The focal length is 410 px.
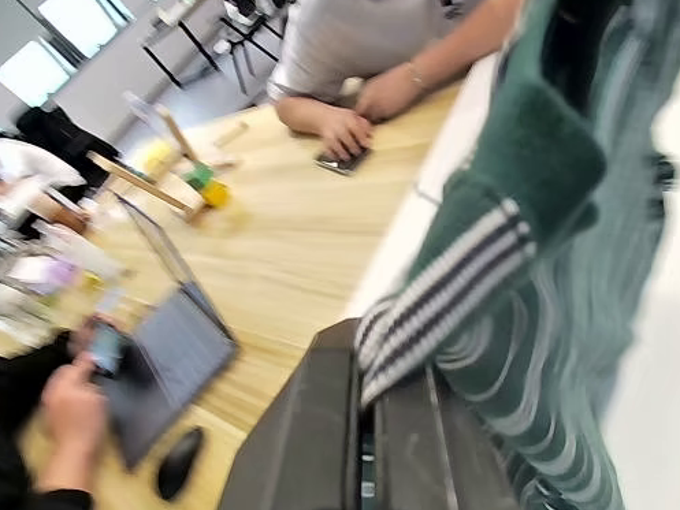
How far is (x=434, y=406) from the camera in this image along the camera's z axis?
0.197ft

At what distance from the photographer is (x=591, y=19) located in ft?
0.280

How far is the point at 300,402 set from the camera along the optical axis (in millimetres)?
61

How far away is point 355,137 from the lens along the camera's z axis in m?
0.795

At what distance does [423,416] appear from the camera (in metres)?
0.059

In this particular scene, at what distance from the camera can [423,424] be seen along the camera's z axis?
2.29 inches

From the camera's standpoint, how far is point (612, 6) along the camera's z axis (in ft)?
0.288

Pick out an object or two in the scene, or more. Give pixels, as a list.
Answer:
- wooden desk (251, 260)

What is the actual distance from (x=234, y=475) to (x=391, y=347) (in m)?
0.030

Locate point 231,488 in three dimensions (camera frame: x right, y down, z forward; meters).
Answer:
(-0.015, 0.032, 0.056)

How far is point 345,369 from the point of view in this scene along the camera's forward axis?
6.6cm

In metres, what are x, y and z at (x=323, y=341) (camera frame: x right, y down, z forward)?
(-0.003, 0.016, 0.074)
